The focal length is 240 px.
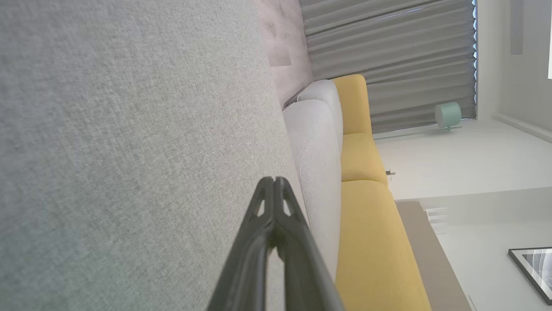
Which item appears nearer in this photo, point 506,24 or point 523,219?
point 523,219

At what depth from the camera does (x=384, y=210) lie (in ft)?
4.369

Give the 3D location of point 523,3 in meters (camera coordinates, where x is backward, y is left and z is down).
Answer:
(-2.464, -2.595, -1.597)

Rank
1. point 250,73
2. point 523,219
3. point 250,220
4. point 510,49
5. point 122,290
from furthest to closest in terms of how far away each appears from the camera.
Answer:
point 510,49 > point 523,219 > point 250,73 > point 122,290 > point 250,220

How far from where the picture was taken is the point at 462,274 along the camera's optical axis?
1399 mm

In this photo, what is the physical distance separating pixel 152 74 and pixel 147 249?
0.100 metres

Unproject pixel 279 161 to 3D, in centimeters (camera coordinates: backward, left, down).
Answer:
(-32.4, -0.4, 0.8)

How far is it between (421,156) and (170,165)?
291.0 centimetres

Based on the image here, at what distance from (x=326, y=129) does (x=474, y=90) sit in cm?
319.6

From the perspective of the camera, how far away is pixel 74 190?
0.325ft

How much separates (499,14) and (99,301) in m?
4.174

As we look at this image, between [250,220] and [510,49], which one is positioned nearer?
[250,220]

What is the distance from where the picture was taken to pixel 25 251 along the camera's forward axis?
82 millimetres

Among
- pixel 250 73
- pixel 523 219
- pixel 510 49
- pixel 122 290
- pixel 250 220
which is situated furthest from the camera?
pixel 510 49

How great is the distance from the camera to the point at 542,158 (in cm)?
198.4

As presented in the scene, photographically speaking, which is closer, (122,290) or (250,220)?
(250,220)

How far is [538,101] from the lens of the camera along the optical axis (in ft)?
8.092

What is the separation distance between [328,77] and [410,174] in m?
1.877

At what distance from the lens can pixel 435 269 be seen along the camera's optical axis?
119.8 cm

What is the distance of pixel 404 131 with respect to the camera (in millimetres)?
3468

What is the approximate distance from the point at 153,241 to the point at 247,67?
0.213 meters

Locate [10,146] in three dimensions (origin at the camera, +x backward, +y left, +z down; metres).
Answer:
(-0.082, 0.096, -0.003)

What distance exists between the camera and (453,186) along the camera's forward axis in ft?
6.258
